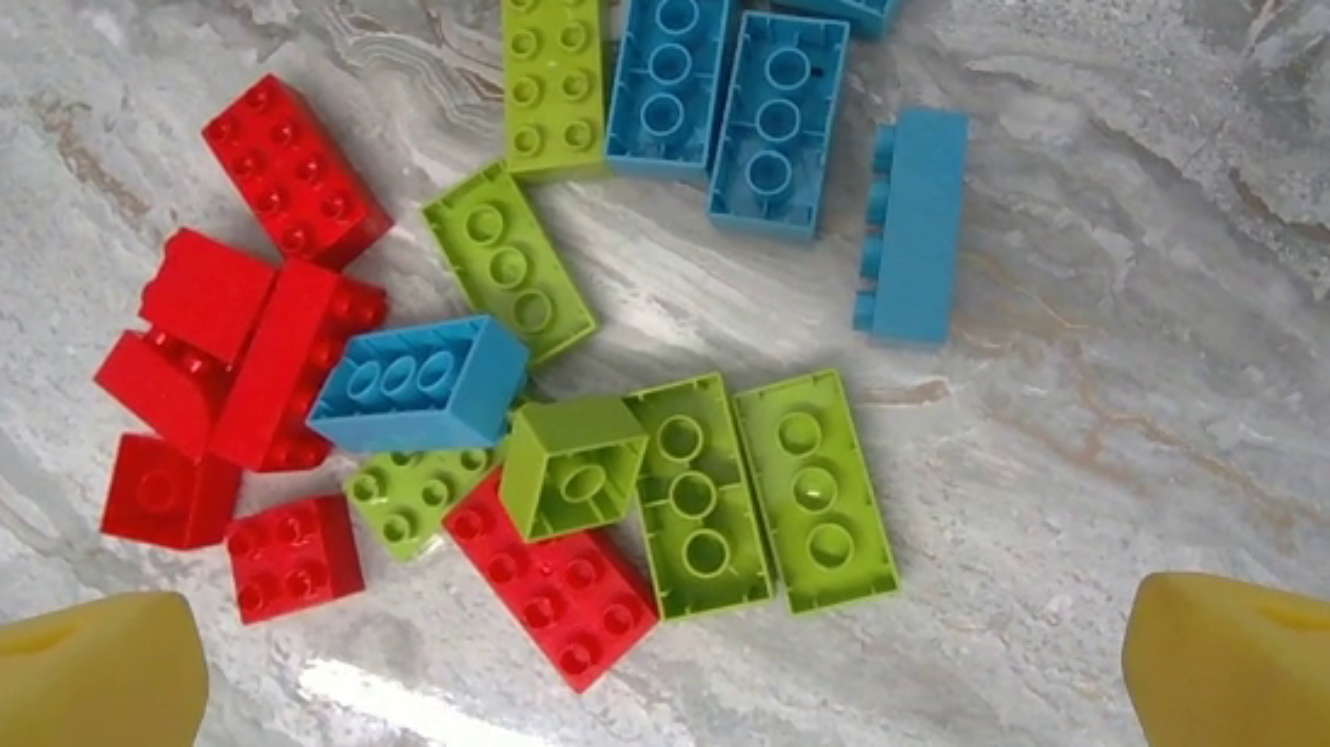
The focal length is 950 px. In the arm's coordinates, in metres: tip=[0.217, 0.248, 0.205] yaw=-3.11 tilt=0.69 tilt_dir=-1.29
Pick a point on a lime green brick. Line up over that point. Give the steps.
Lime green brick: pixel (799, 428)
Where the gripper would land: (794, 532)
Error right in the image ≈ 0.003 m
Error up in the image ≈ 0.029 m
Image right, in the arm's axes = (cos(yaw), sin(yaw)) = (cos(-3.11), sin(-3.11)) = (-1.000, -0.032)
Image up, in the arm's axes = (-sin(yaw), cos(yaw)) = (0.032, -1.000)
Move = error right × image right + error up × image up = 0.003 × (-1.000, -0.032) + 0.029 × (0.032, -1.000) = (-0.002, -0.029) m
Target = tip + move = (0.217, 0.248) + (-0.002, -0.029) = (0.215, 0.219) m
Length of the move = √((-0.002)² + (-0.029)²) = 0.029 m
Already lined up (within 0.02 m)? 0.029 ≥ 0.02, so no
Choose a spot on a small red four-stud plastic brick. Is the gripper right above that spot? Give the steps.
Small red four-stud plastic brick: pixel (566, 588)
Where the gripper would land: (794, 532)
Error right in the image ≈ -0.063 m
Error up in the image ≈ -0.014 m
Image right, in the arm's axes = (cos(yaw), sin(yaw)) = (cos(-3.11), sin(-3.11)) = (-1.000, -0.032)
Image up, in the arm's axes = (-sin(yaw), cos(yaw)) = (0.032, -1.000)
Move = error right × image right + error up × image up = -0.063 × (-1.000, -0.032) + (-0.014) × (0.032, -1.000) = (0.063, 0.016) m
Target = tip + move = (0.217, 0.248) + (0.063, 0.016) = (0.280, 0.264) m
Length of the move = √(0.063² + 0.016²) = 0.065 m
Lined up (within 0.02 m)? 0.065 ≥ 0.02, so no
